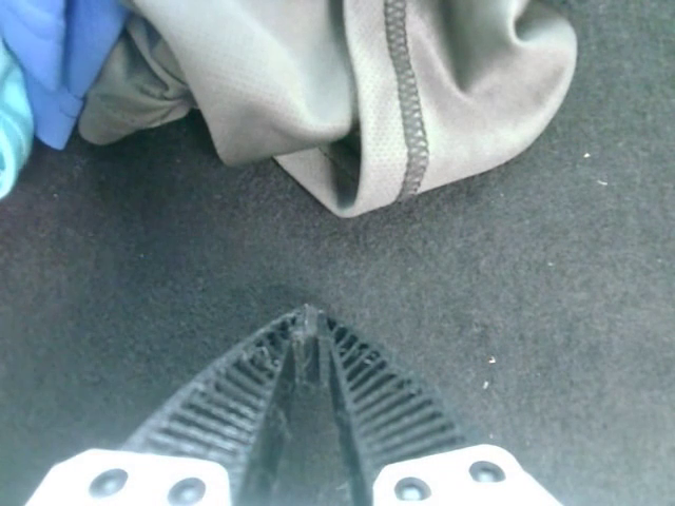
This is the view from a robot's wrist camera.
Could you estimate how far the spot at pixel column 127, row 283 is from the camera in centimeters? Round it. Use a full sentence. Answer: The distance between the camera and the spot at pixel column 127, row 283 comes out to 17 cm.
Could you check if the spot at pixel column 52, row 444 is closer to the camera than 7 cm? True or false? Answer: false
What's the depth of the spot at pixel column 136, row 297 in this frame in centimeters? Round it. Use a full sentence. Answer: The z-distance from the camera to the spot at pixel column 136, row 297 is 16 cm.
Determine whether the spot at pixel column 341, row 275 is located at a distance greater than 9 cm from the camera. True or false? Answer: true
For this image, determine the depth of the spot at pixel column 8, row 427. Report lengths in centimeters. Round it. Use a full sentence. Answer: The spot at pixel column 8, row 427 has a depth from the camera of 16 cm.
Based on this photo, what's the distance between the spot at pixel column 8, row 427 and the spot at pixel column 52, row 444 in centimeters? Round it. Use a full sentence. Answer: As the crow flies, the spot at pixel column 8, row 427 to the spot at pixel column 52, row 444 is 2 cm.
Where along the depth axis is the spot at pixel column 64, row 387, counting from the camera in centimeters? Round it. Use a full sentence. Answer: Relative to the camera, the spot at pixel column 64, row 387 sits at a depth of 16 cm.
